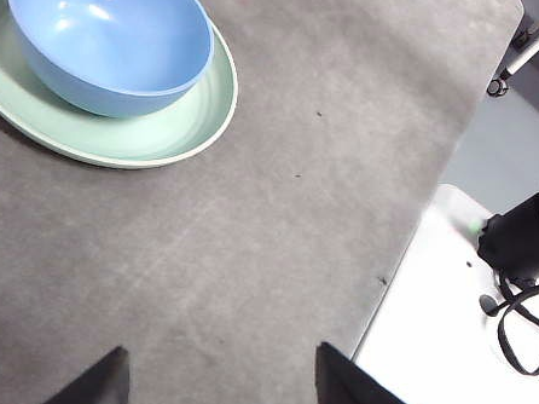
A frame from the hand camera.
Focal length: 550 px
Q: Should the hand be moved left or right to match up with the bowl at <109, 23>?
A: Left.
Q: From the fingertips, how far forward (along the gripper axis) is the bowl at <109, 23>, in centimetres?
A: 35 cm.
